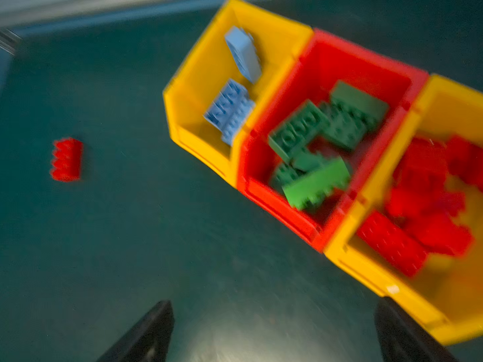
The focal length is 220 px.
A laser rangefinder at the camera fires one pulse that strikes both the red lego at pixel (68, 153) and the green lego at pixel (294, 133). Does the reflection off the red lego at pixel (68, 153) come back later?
yes

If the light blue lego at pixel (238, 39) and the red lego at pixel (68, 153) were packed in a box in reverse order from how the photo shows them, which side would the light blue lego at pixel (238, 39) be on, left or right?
left

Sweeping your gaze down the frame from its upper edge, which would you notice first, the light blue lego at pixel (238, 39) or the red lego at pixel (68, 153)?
the light blue lego

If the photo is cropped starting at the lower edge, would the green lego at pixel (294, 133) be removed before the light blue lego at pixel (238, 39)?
yes

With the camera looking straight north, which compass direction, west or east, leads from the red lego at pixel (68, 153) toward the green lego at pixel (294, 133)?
east

